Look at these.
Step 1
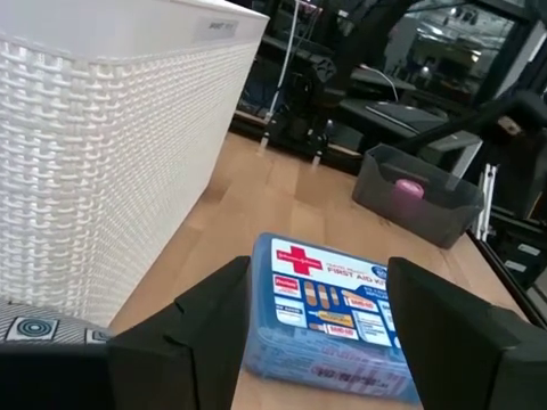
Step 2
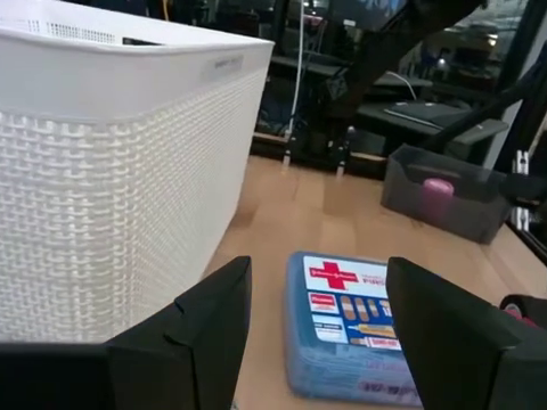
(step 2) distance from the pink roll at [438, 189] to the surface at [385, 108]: 65 cm
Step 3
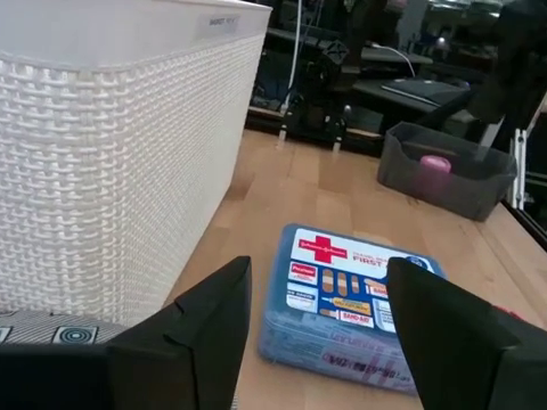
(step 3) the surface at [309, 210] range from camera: 53 cm
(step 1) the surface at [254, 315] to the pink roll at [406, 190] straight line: 45 cm
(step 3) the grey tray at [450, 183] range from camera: 60 cm
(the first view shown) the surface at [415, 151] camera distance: 83 cm
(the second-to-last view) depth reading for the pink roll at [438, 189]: 62 cm
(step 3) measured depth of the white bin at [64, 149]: 13 cm
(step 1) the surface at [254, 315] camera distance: 27 cm
